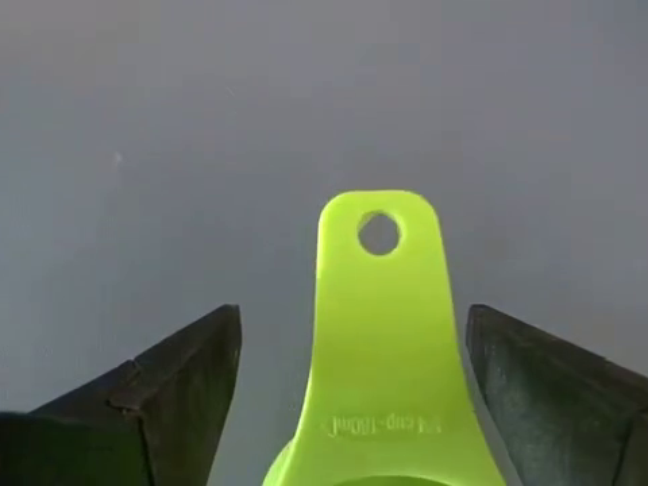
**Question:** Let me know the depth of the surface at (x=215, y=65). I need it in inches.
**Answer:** 5.2

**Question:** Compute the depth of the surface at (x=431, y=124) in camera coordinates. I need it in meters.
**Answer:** 0.133

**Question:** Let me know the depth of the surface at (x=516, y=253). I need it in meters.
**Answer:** 0.136

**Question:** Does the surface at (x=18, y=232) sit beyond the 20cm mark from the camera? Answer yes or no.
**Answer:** No.

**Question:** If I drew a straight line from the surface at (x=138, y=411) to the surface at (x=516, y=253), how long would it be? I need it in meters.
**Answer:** 0.117

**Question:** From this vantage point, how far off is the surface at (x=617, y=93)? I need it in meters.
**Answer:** 0.132

